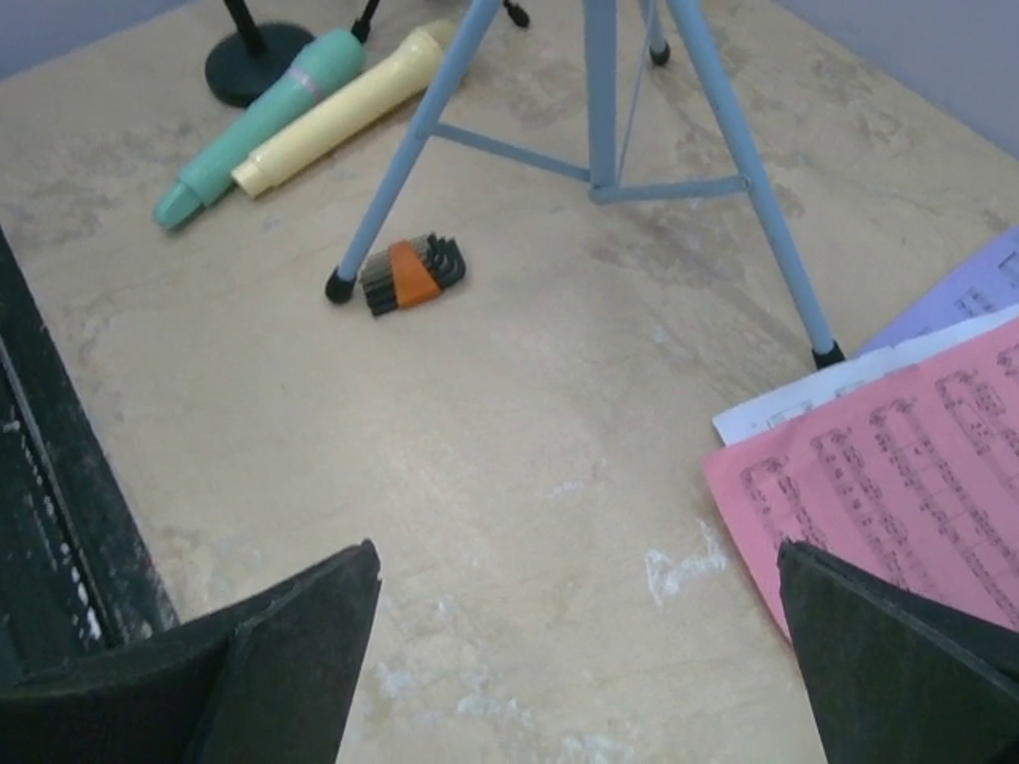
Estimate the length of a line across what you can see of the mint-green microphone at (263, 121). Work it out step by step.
Actual size ~ 23.6 cm
Endpoints: (154, 219), (357, 38)
Size in the image = sqrt((357 - 154)**2 + (219 - 38)**2) = 272 px
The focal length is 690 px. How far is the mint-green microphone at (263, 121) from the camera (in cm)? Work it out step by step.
Depth = focal length * actual size / size in the image = 690 * 23.6 / 272 = 59.9 cm
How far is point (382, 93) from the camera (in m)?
0.592
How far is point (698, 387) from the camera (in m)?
0.475
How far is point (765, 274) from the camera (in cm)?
51.9
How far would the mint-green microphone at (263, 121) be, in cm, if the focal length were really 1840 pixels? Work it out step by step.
Depth = focal length * actual size / size in the image = 1840 * 23.6 / 272 = 159.6 cm
